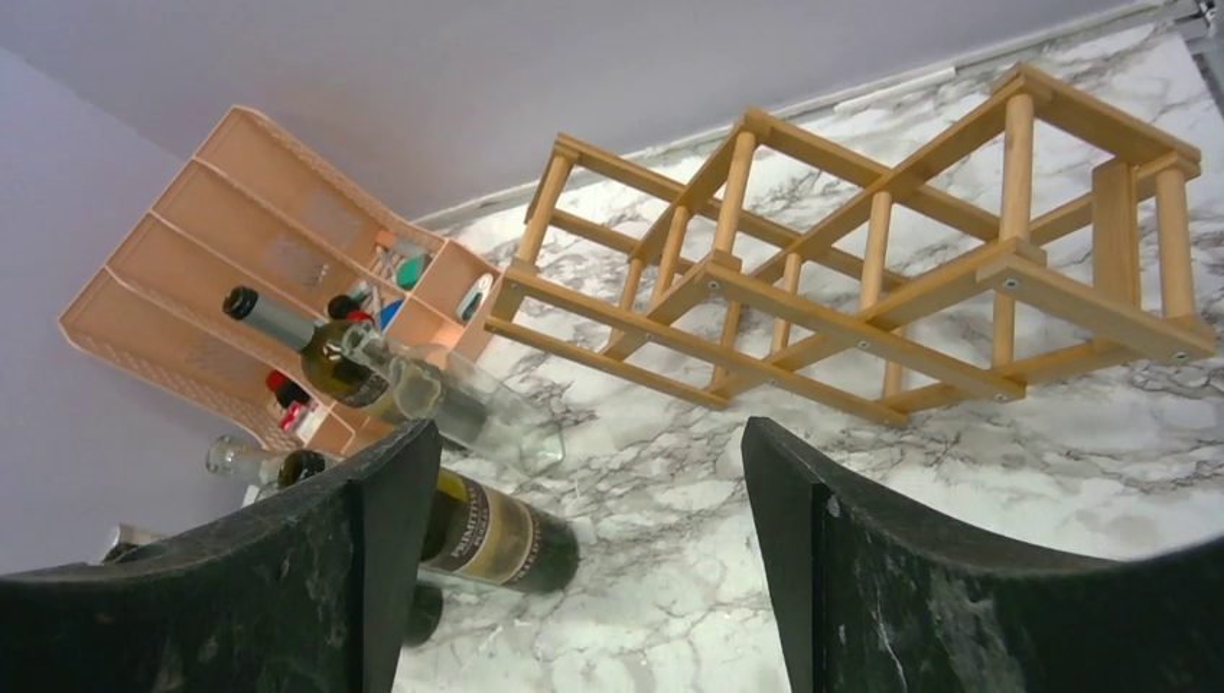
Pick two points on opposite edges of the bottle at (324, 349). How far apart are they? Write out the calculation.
Actual size ≈ 5.8 cm
Opposite edges: (304, 373), (347, 322)
Size in pixels = √((347 − 304)² + (373 − 322)²) = 67 px
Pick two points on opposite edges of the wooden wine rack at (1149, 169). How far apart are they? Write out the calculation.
Actual size ≈ 45.9 cm
Opposite edges: (489, 316), (1186, 210)
Size in pixels = √((1186 − 489)² + (316 − 210)²) = 705 px
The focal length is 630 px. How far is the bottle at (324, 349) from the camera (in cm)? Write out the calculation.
Distance = focal length × actual size / size in pixels = 630 × 5.8 / 67 = 54.5 cm
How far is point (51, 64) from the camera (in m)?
0.75
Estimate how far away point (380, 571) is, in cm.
11.0
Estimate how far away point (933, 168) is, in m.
0.39
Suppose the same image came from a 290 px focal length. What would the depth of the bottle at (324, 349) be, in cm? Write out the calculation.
Distance = focal length × actual size / size in pixels = 290 × 5.8 / 67 = 25.1 cm
